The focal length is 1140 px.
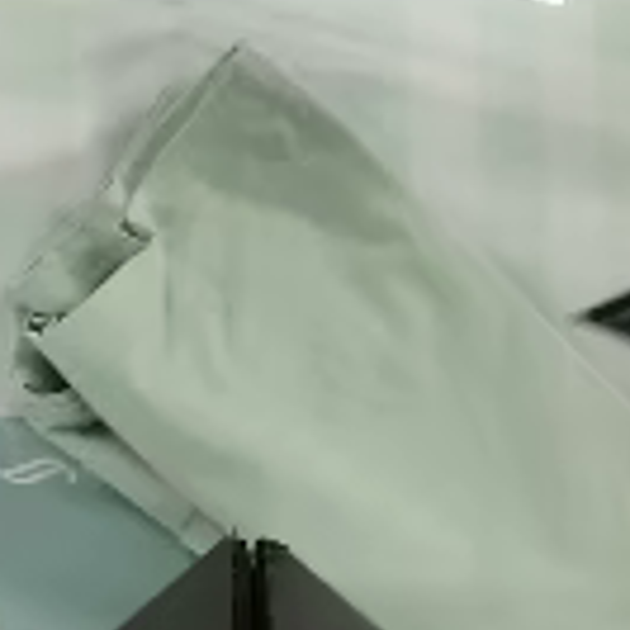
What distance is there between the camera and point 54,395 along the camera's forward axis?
1.312 ft

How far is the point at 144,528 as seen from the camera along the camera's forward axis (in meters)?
0.407

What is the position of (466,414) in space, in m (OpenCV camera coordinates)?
(0.065, 0.043, 0.491)

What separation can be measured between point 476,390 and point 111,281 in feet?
0.564

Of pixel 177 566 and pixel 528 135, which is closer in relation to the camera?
pixel 177 566

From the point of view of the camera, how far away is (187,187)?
44.4 cm

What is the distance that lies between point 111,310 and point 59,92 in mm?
83

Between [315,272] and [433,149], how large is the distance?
0.091 m

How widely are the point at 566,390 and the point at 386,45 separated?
176mm

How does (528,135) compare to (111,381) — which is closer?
(111,381)

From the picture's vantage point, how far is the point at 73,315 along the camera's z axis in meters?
0.405

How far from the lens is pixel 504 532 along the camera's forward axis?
488 millimetres

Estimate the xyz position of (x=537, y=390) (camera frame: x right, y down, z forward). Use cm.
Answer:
(10.1, 3.5, 51.9)

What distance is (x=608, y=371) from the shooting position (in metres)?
0.547

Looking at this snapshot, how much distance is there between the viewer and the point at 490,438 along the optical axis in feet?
1.626

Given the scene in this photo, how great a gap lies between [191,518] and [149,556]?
0.022 m

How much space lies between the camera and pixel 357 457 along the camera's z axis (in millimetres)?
456

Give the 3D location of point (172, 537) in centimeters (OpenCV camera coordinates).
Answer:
(-5.2, 8.2, 41.2)

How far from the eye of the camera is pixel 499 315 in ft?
1.696

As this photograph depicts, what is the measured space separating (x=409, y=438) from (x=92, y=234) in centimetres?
15.5
